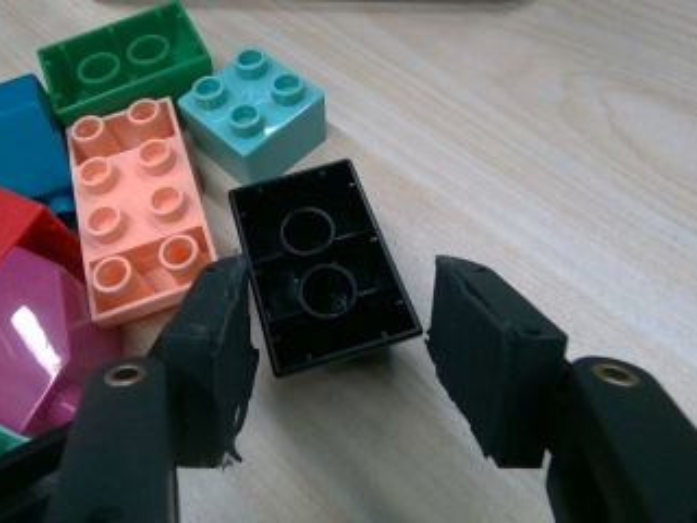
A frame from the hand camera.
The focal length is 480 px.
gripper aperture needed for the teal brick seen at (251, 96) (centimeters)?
It's about 4 cm across.
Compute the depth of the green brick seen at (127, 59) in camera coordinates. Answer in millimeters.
155 mm or so.
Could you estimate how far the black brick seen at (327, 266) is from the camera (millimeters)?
It's 93 mm away.
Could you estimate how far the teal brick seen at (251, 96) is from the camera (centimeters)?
It's about 14 cm away.
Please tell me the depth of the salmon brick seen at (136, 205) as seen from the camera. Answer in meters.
It's 0.12 m away.
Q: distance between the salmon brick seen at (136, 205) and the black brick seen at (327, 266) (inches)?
2 in or so.
